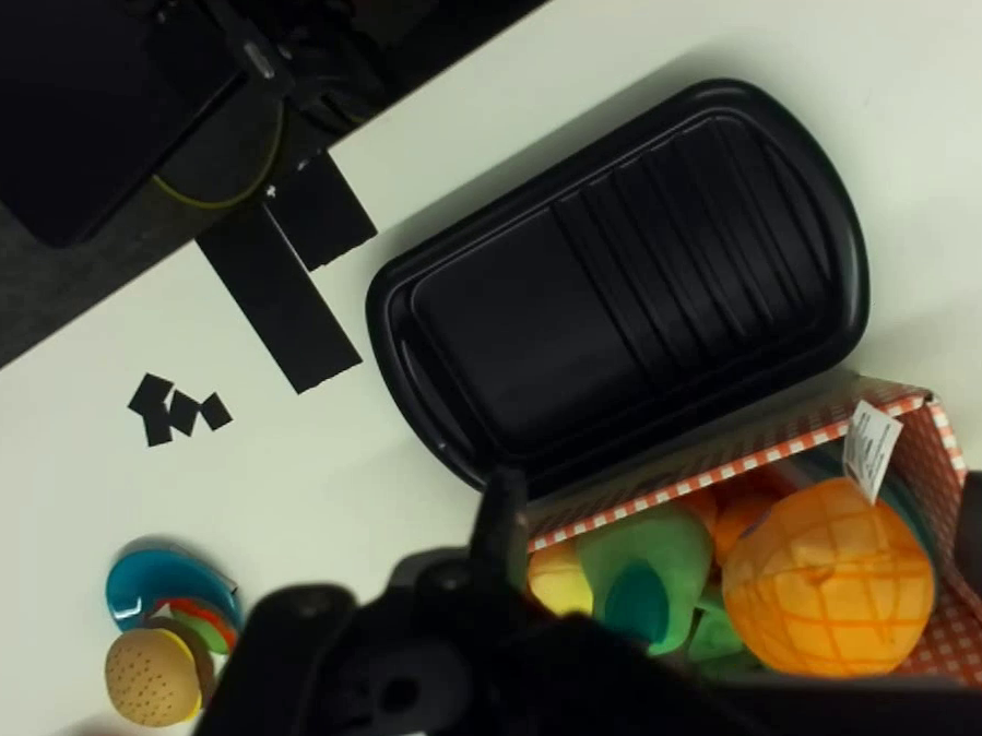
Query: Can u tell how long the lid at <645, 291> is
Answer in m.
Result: about 0.256 meters
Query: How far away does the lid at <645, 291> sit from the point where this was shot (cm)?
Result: about 43.5 centimeters
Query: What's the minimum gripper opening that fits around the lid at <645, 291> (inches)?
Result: about 6.1 inches
